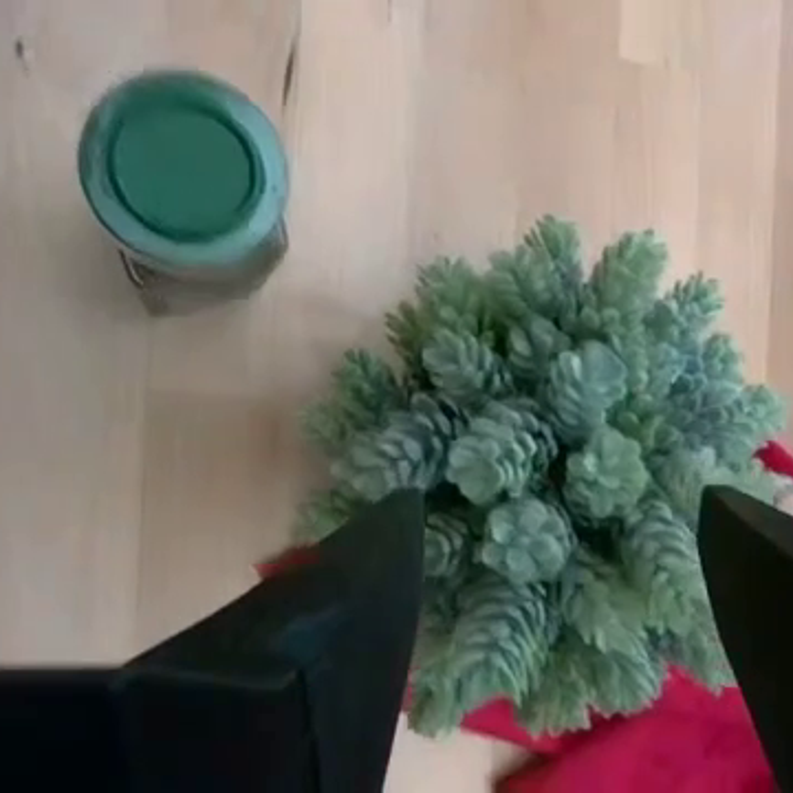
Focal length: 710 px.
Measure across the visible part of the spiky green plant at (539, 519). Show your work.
True size ≈ 15.5 cm
Endpoints: (539, 221), (539, 732)
Apparent size = 732 − 221 = 511 px
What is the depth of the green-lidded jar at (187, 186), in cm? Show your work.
True size ≈ 4.4 cm
Endpoints: (106, 231), (279, 137)
Apparent size = √((279 − 106)² + (231 − 137)²) = 197 px
Distance from the camera = focal length × true size ÷ apparent size = 710 × 4.4 ÷ 197 = 15.9 cm
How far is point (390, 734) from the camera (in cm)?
8.8
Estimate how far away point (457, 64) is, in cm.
29.7
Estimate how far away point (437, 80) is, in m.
0.29
